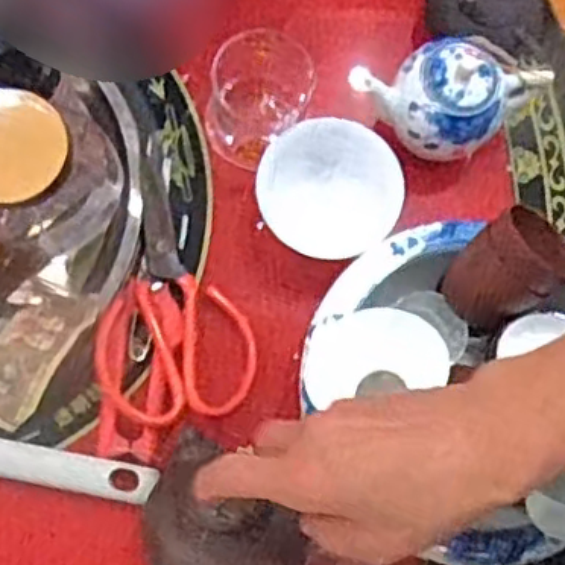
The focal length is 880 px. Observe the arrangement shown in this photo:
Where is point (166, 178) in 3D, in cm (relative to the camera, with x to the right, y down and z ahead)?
(-8.0, -7.2, 60.8)

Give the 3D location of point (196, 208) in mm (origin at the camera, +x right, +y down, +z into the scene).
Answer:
(-59, -51, 608)

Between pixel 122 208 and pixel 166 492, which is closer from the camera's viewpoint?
pixel 166 492

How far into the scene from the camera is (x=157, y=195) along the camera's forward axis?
1.974ft

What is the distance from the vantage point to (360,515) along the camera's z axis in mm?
381

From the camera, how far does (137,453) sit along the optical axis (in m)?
0.550

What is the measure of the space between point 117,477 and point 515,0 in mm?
413

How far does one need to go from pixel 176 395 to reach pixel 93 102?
21.1 centimetres

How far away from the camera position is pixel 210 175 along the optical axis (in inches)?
23.93

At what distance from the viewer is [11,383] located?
0.554 metres

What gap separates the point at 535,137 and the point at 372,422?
1.073 feet

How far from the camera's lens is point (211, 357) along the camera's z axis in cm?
56.7

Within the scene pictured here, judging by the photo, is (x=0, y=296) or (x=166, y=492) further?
(x=0, y=296)

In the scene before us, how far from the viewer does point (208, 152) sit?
0.603 meters

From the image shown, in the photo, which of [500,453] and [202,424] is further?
[202,424]

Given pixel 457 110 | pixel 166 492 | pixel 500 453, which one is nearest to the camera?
pixel 500 453

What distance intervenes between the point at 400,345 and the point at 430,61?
18.8 centimetres

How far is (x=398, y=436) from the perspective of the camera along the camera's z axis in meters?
0.388

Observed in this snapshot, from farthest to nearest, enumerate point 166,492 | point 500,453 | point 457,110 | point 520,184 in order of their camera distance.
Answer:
point 520,184 > point 457,110 > point 166,492 > point 500,453

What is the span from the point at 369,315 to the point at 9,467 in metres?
0.241

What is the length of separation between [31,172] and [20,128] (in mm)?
25

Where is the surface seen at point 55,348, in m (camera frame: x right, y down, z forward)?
(-0.144, 0.042, 0.558)

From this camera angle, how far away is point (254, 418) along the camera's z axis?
1.822 feet
